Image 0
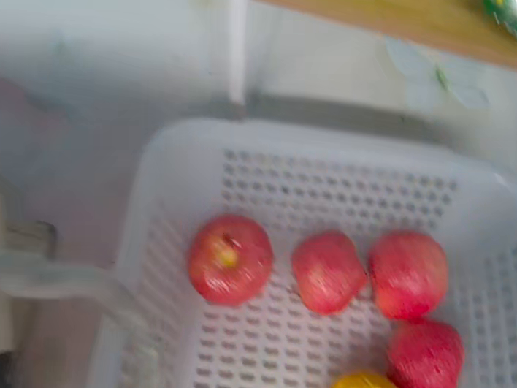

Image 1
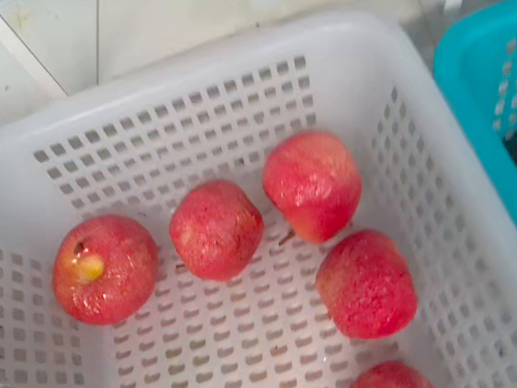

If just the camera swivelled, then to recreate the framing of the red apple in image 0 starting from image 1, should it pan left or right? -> left
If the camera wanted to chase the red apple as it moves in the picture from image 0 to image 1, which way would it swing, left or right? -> left
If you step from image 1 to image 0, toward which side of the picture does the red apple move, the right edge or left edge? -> right edge
